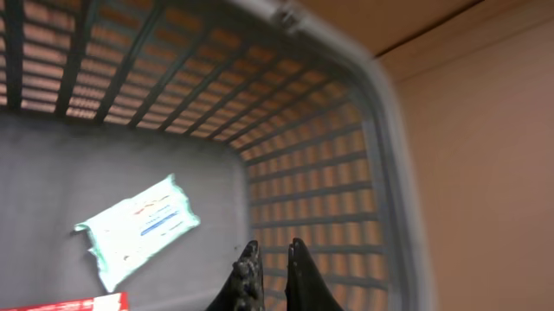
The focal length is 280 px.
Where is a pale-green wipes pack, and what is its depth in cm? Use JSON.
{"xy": [133, 229], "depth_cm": 33.6}
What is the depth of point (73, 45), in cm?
20.9
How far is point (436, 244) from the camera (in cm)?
51.7
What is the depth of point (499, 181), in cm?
45.8
